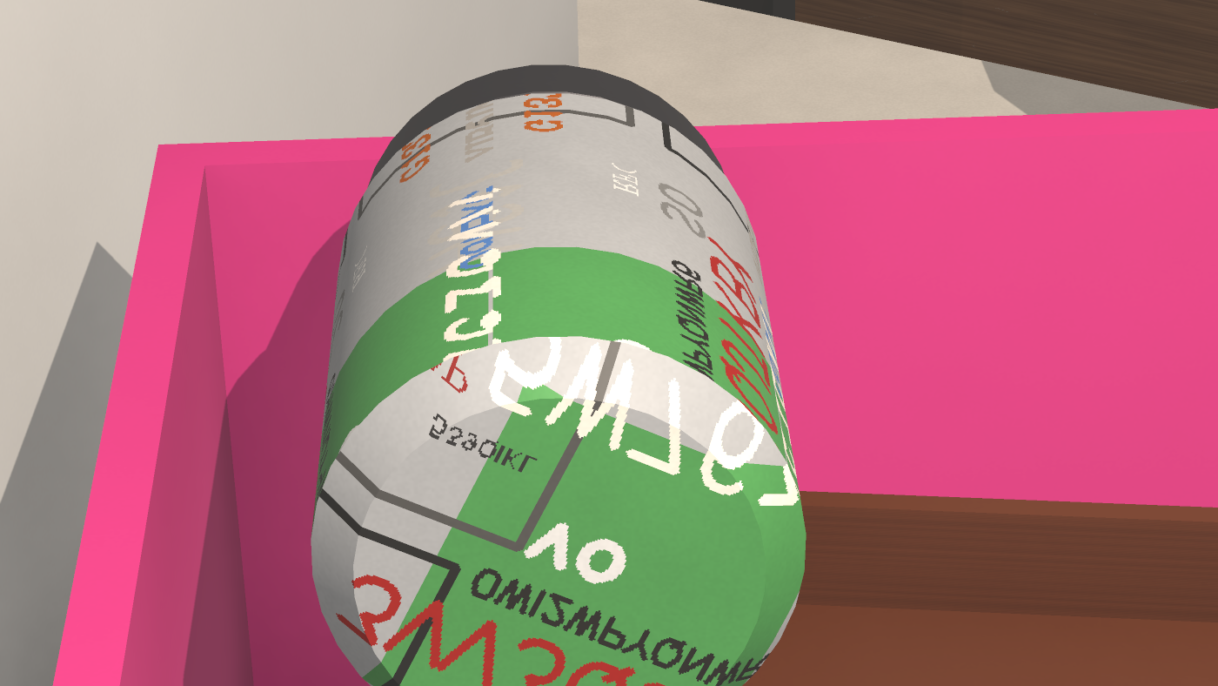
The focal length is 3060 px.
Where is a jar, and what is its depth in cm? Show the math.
Pixel: (553, 403)
Endpoints: (328, 375), (779, 375)
Size in the image = 779 - 328 = 451 px
Real size ~ 6.5 cm
Distance = focal length * real size / size in the image = 3060 * 6.5 / 451 = 44.1 cm
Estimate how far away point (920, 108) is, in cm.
81.5
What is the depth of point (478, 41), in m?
0.737
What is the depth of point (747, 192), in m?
0.534
